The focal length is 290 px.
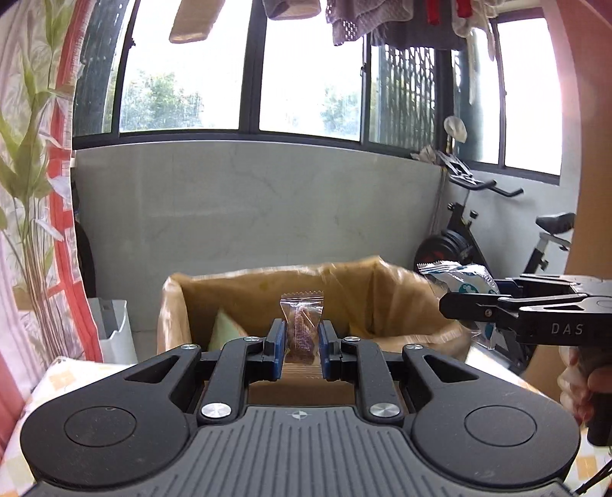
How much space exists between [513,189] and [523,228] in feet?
0.785

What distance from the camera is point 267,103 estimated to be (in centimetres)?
141.0

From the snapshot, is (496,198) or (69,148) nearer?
(69,148)

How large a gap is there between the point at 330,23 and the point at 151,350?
73.14 inches

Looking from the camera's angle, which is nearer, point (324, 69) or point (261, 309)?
point (261, 309)

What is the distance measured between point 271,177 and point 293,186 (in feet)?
0.444

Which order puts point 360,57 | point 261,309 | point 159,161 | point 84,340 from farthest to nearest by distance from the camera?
1. point 360,57
2. point 159,161
3. point 84,340
4. point 261,309

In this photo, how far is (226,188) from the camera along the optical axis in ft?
4.362

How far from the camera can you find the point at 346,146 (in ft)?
5.265

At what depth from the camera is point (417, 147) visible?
1881mm

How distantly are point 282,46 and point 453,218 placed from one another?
4.666 ft

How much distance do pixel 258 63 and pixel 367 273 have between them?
1.465 m

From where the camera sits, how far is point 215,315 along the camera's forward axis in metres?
0.333

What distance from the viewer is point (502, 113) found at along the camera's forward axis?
1.369 m

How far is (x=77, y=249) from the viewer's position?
3.101ft

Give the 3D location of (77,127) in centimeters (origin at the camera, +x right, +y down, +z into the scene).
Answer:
(-119.2, -70.4, 105.3)

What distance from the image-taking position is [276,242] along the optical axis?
1519mm

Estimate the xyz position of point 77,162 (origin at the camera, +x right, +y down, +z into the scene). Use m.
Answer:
(-1.061, -0.460, 0.990)

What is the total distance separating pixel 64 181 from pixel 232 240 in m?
0.956

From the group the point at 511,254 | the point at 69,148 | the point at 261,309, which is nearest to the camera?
the point at 261,309

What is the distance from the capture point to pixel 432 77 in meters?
1.805

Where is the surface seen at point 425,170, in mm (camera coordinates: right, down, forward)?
(844, -600, 1745)

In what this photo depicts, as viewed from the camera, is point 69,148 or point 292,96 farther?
point 292,96
